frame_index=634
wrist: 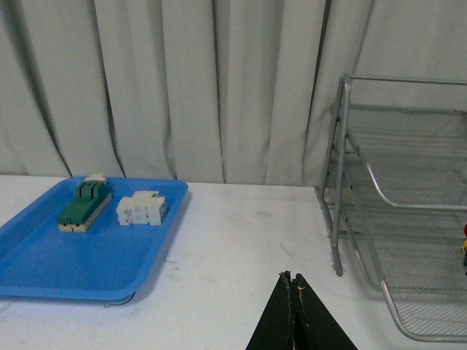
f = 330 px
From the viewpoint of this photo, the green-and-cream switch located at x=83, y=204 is 596 mm away.
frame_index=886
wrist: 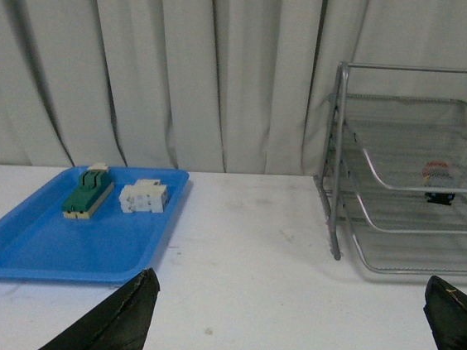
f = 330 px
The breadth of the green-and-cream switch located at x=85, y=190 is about 58 mm.
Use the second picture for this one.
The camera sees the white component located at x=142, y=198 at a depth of 593 mm.
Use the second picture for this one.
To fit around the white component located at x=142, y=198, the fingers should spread 85 mm.
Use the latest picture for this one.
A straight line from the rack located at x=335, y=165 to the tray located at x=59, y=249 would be 452 mm long.
